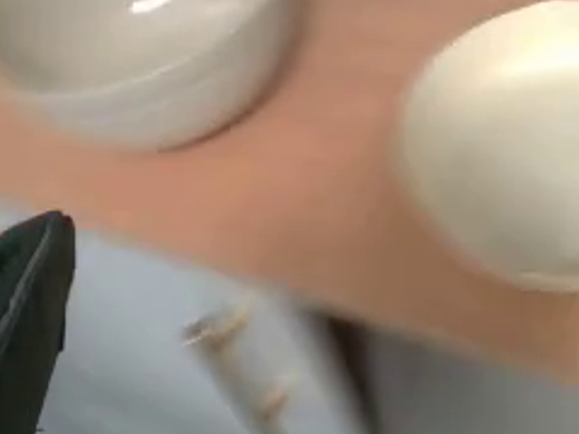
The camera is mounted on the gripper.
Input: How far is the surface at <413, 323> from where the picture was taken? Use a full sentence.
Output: From the look of it, the surface at <413, 323> is 28.9 cm from the camera.
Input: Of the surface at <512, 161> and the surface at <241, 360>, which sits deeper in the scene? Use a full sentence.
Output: Of the two, the surface at <512, 161> and the surface at <241, 360>, the farther is the surface at <241, 360>.
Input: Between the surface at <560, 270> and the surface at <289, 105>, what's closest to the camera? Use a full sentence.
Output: Between the surface at <560, 270> and the surface at <289, 105>, the one closer to the camera is the surface at <560, 270>.
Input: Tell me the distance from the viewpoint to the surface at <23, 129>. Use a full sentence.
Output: The camera is separated from the surface at <23, 129> by 40.8 cm.
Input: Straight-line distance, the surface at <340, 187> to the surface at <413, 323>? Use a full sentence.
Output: Taking depth into account, the surface at <340, 187> and the surface at <413, 323> are 7.6 cm apart.
